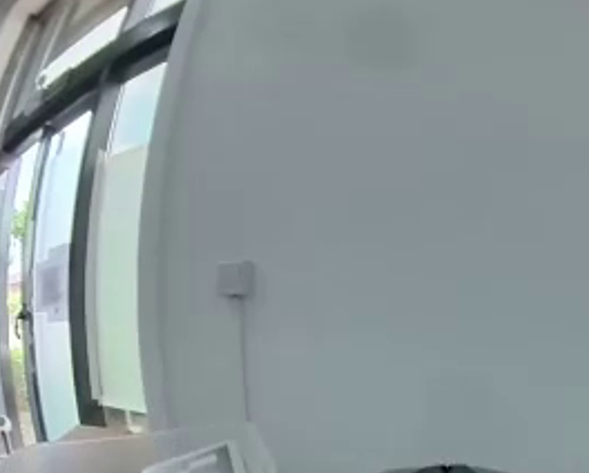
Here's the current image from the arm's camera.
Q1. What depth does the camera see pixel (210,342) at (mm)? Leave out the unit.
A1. 928

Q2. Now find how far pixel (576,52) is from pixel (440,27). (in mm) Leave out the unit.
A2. 344

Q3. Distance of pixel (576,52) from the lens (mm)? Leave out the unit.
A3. 586

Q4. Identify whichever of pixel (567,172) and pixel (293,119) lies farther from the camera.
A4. pixel (293,119)

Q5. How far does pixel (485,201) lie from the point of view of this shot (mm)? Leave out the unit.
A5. 630

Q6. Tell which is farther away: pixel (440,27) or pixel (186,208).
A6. pixel (186,208)

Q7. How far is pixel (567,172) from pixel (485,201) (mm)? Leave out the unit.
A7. 194

